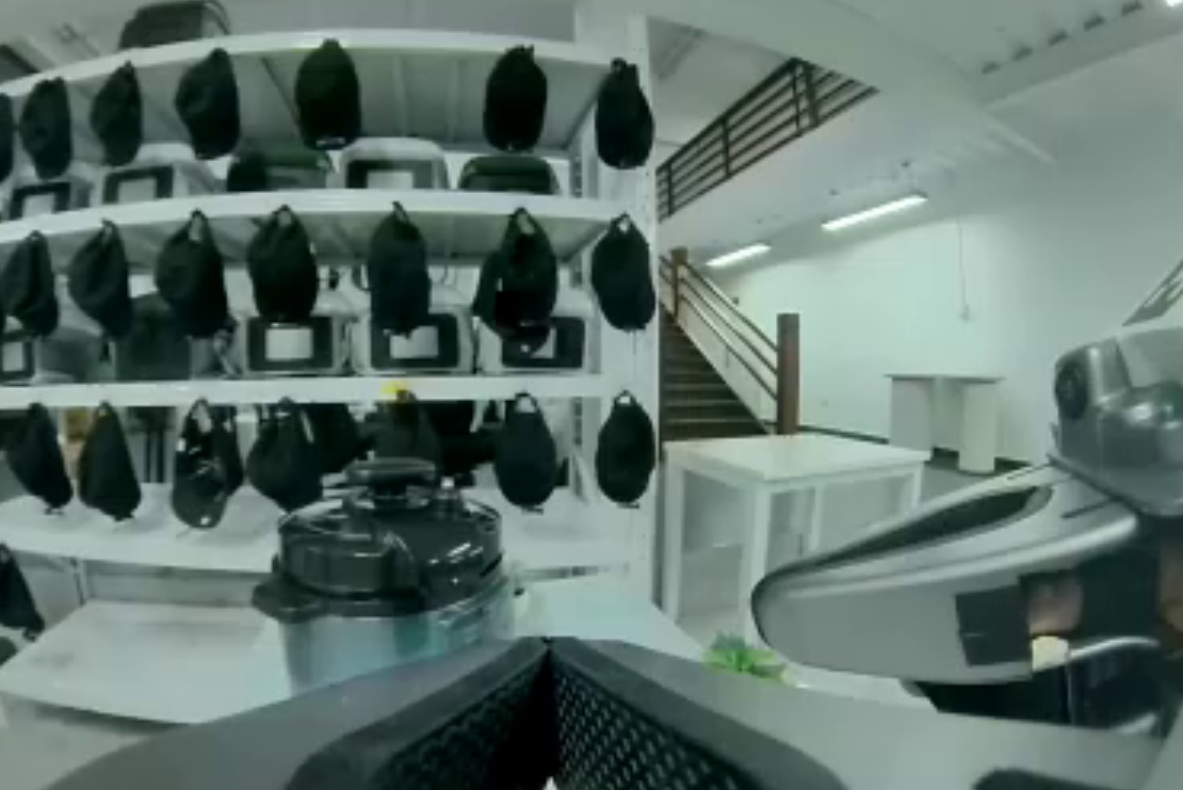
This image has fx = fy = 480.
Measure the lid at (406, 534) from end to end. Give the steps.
Physical size: about 21.7 cm
Edges: (282, 542), (499, 529)
Size in pixels = sqrt((499 - 282)^2 + (542 - 529)^2) = 217 px
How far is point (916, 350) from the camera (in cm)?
366.8
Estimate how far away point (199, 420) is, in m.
0.955
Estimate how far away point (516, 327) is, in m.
1.056
